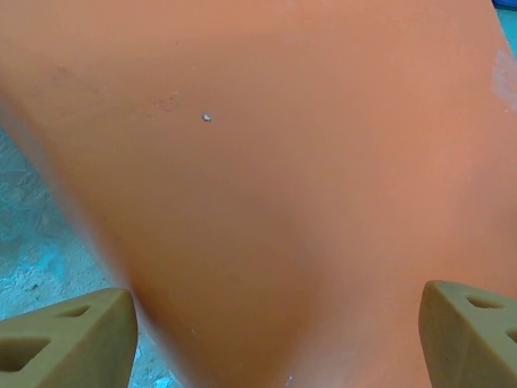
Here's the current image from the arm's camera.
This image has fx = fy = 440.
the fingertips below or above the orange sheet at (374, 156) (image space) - below
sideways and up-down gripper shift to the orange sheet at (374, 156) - 2.8 cm to the right, then 1.3 cm up
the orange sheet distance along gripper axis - 4.2 cm
